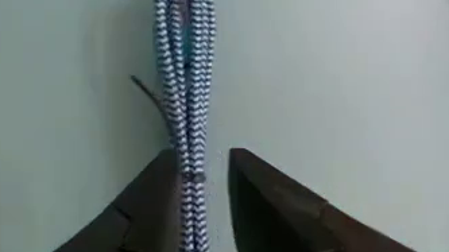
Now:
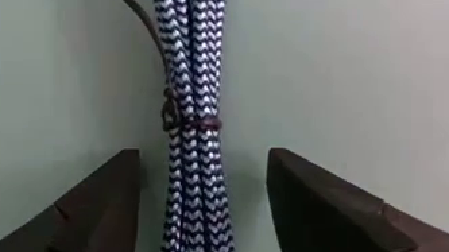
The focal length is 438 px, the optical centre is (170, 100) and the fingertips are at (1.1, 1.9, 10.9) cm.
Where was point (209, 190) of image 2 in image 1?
[198, 222]
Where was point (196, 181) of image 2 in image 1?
[190, 216]
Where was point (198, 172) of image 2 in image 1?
[192, 210]
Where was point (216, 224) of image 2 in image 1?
[202, 245]
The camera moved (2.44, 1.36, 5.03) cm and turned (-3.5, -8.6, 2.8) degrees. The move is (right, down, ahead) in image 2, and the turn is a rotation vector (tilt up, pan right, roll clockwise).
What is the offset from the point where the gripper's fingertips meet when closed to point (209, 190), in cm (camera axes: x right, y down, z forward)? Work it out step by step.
Same point in image 1: (198, 222)
Lens distortion: small
With the camera's turn undone = (198, 222) rotated by (3.5, 8.6, -2.8) degrees = (270, 193)
Disparity in x = 270 − 209 = 61 px
Pixels from centre = 270 − 170 = 100 px
Depth = (focal length × move right − pixels from centre × move ahead) / disparity = (438 × 2.44 − 100 × 5.03) / 61 = (1068.72 − 503) / 61 = 565.72 / 61 = 9.3 cm
Right of the camera = (x − centre x) × depth / focal length = (209 − 170) × 9.3 / 438 = 0.8 cm
Down from the camera = (y − centre y) × depth / focal length = (190 − 100) × 9.3 / 438 = 1.9 cm
Offset = (right, down, depth) − fingertips = (0.8, 1.9, 9.3) − (1.1, 1.9, 10.9) = (-0.3, 0.0, -1.6) cm
Between the fingers? yes
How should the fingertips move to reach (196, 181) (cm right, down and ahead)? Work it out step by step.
Same point in image 1: (190, 216)
Lens distortion: small
With the camera's turn undone = (190, 216) rotated by (3.5, 8.6, -2.8) degrees = (261, 187)
Disparity in x = 261 − 196 = 65 px
Pixels from centre = 261 − 170 = 91 px
Depth = (focal length × move right − pixels from centre × move ahead) / disparity = (438 × 2.44 − 91 × 5.03) / 65 = (1068.72 − 457.73) / 65 = 610.99 / 65 = 9.4 cm
Right of the camera = (x − centre x) × depth / focal length = (196 − 170) × 9.4 / 438 = 0.6 cm
Down from the camera = (y − centre y) × depth / focal length = (181 − 100) × 9.4 / 438 = 1.7 cm
Offset = (right, down, depth) − fingertips = (0.6, 1.7, 9.4) − (1.1, 1.9, 10.9) = (-0.5, -0.2, -1.5) cm
Between the fingers? yes
